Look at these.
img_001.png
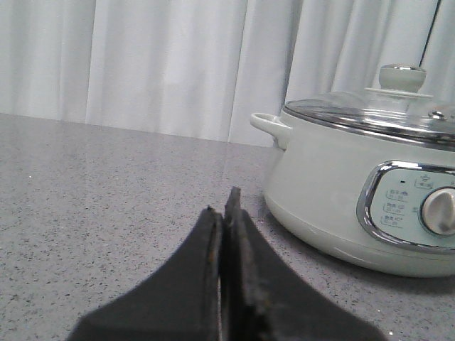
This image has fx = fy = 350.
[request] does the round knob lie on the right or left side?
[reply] right
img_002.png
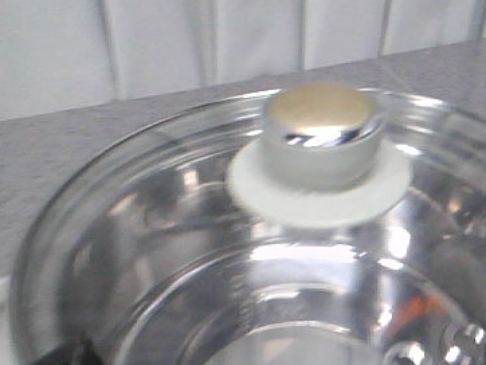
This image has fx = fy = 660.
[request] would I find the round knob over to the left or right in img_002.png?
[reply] right
